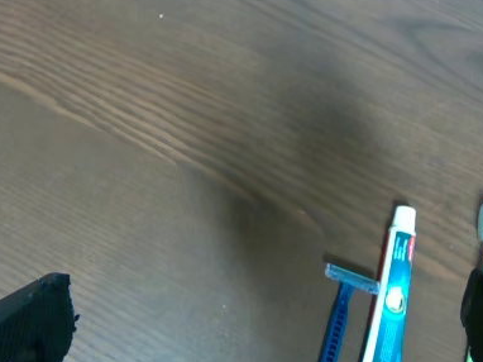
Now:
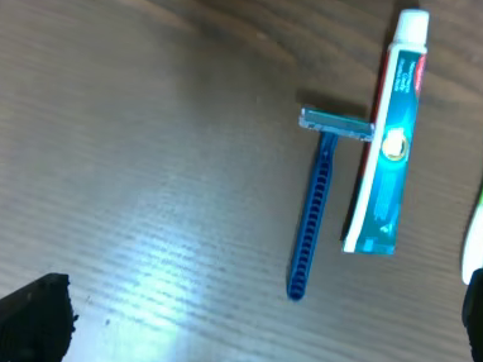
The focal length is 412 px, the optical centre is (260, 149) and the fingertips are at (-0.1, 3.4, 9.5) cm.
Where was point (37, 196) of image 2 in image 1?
[119, 306]
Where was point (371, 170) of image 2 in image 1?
[377, 318]
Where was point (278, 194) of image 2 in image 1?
[304, 332]
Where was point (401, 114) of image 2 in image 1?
[399, 276]
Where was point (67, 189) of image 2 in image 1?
[143, 304]
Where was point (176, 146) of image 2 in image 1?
[232, 281]
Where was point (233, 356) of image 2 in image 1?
out of view
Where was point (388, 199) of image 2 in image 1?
[391, 345]
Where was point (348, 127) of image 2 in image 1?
[360, 281]
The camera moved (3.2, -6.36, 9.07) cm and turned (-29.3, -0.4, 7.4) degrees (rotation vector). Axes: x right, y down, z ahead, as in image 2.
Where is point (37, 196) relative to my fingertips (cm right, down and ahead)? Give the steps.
Same point in image 1: (119, 306)
Lens distortion: small
Corrected for the turn = (119, 306) rotated by (29.3, 0.4, -7.4) degrees = (138, 104)
Disparity in x = 138 - 37 = 101 px
Pixels from centre = 138 - 260 = -122 px
Depth = (focal length · move right - pixels from centre · move ahead) / disparity = (412 · 3.2 - (-122) · 9.07) / 101 = (1318.4 - (-1106.54)) / 101 = 2424.94 / 101 = 24.0 cm
Right of the camera ≈ -13.1 cm
Down from the camera ≈ 2.8 cm
From the fingertips = (right, down, depth) - fingertips = (-13.1, 2.8, 24.0) - (-0.1, 3.4, 9.5) = (-13.0, -0.6, 14.5) cm
Between the fingers? no
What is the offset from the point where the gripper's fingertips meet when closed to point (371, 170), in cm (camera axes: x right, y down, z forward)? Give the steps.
Same point in image 1: (377, 318)
Lens distortion: small
Corrected for the turn = (377, 318) rotated by (29.3, 0.4, -7.4) degrees = (379, 84)
Disparity in y = 84 - 170 = -86 px
Pixels from centre = 84 - 149 = -65 px
Depth = (focal length · move down - pixels from centre · move ahead) / disparity = (412 · (-6.36) - (-65) · 9.07) / (-86) = (-2620.32 - (-589.55)) / (-86) = -2030.77 / (-86) = 23.6 cm
Right of the camera = (x - centre x) · depth / focal length = (371 - 260) · 23.6 / 412 = 6.4 cm
Down from the camera = (y - centre y) · depth / focal length = (170 - 149) · 23.6 / 412 = 1.2 cm
From the fingertips = (right, down, depth) - fingertips = (6.4, 1.2, 23.6) - (-0.1, 3.4, 9.5) = (6.5, -2.2, 14.1) cm
Between the fingers? no
